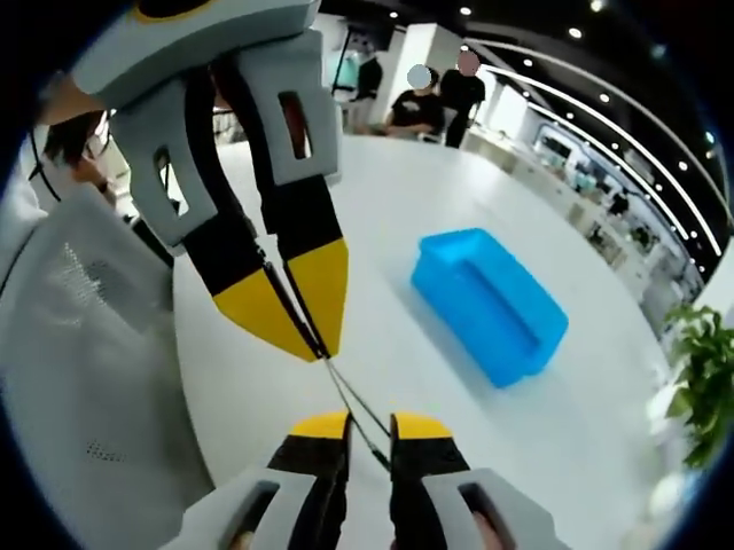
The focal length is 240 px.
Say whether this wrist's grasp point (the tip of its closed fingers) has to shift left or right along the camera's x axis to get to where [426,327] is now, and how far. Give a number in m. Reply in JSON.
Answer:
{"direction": "right", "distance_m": 0.051}

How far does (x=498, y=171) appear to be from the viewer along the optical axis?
826 millimetres

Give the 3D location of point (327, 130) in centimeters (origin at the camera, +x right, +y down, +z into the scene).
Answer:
(-1.3, -5.1, 6.3)

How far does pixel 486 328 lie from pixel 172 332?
285 millimetres

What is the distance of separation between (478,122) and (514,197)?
4.781m

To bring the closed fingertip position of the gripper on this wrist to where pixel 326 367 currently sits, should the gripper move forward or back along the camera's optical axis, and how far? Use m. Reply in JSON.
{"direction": "forward", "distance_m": 0.058}

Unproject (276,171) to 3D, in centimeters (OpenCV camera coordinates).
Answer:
(-2.8, -3.6, 6.2)

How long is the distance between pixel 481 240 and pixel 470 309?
0.129m

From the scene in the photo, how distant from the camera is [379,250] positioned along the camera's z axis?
0.293m

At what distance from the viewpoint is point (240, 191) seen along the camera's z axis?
32.9cm

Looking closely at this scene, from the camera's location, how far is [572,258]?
0.465m

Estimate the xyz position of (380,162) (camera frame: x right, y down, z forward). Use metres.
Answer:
(0.024, -0.310, 0.519)

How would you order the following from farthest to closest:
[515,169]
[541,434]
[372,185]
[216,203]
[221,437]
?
[515,169] → [372,185] → [541,434] → [221,437] → [216,203]

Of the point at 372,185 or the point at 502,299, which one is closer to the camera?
the point at 502,299

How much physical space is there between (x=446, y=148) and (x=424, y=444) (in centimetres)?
104.5

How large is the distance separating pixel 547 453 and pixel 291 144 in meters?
0.307

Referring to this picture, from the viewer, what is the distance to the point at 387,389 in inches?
7.20

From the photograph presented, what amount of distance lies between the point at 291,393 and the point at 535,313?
275mm

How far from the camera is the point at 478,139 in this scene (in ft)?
7.669

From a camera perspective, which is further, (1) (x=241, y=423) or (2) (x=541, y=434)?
(2) (x=541, y=434)

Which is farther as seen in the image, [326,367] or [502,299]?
[502,299]

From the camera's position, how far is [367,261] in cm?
27.4

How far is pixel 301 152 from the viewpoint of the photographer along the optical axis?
67 mm

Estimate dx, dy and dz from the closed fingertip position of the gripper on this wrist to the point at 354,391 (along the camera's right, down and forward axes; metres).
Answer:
(-0.016, 0.015, 0.051)

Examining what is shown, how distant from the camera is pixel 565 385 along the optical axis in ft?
0.702

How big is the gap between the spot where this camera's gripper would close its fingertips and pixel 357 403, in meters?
0.052

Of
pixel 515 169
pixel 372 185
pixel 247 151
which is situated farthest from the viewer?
pixel 515 169
